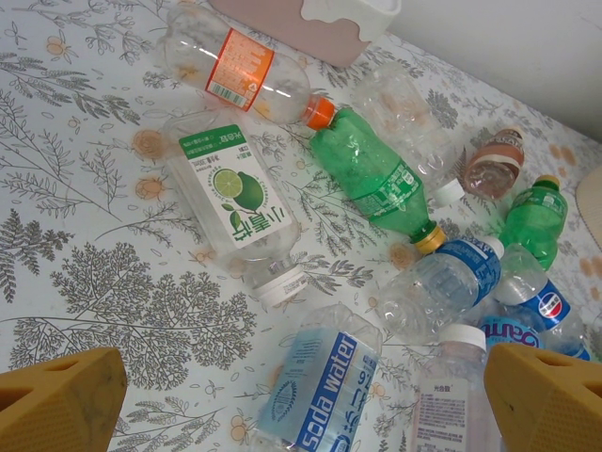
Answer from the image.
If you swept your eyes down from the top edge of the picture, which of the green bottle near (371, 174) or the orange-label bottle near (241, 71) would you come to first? the orange-label bottle
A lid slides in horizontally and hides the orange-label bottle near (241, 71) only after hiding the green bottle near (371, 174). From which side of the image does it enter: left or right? right
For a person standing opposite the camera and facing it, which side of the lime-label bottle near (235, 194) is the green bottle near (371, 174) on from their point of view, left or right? left
